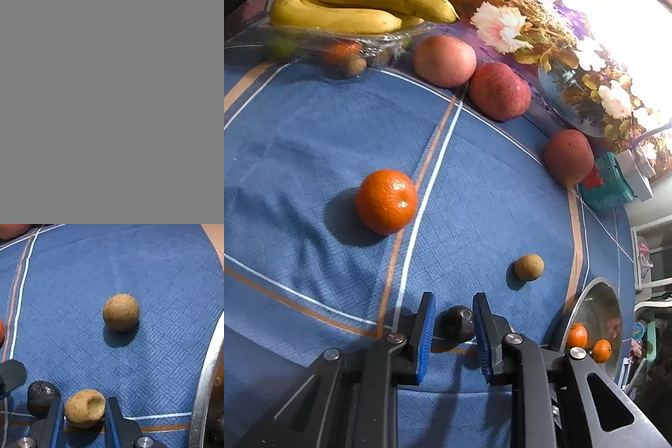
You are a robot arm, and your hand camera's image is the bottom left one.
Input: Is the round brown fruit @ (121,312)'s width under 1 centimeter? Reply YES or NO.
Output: NO
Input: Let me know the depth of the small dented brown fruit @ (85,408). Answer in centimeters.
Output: Approx. 11.9 centimeters
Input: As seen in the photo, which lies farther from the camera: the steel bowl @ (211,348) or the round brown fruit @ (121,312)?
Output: The round brown fruit
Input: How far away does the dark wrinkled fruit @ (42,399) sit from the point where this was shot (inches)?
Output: Approx. 5.4 inches
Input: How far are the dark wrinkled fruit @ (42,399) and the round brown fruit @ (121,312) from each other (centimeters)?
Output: Approx. 7.8 centimeters
